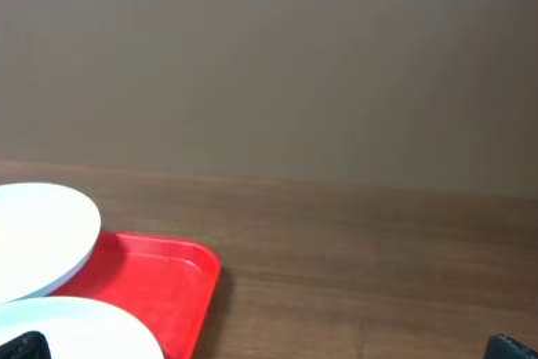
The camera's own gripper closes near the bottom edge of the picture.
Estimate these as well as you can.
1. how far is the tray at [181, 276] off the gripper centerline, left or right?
Left: 3 inches
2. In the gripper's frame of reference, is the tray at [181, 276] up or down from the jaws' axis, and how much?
Down: 7 inches
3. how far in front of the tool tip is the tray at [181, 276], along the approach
10 inches
